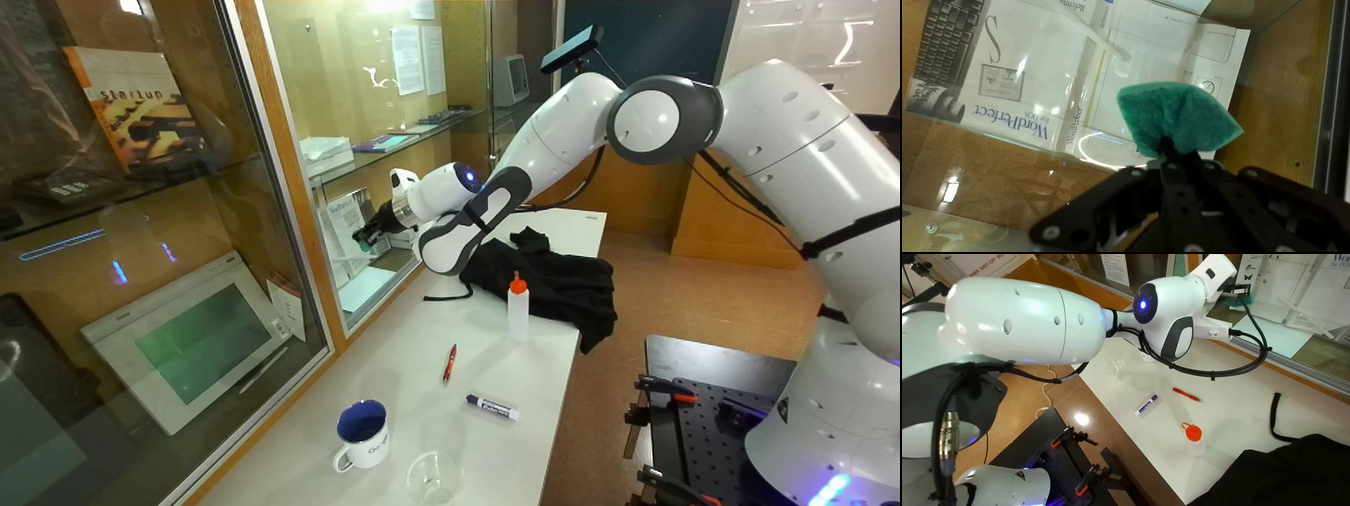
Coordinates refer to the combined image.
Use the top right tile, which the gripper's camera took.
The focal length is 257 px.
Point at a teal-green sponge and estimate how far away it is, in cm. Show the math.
Location: (1182, 111)
Opposite edges: (1176, 82), (1184, 153)
Apparent size = sqrt((1184 - 1176)^2 + (153 - 82)^2) = 71 px
True size: about 4.3 cm
Depth = focal length * true size / apparent size = 257 * 4.3 / 71 = 15.6 cm
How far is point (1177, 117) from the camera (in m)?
0.154
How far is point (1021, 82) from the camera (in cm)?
34.9
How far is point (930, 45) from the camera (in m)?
0.333
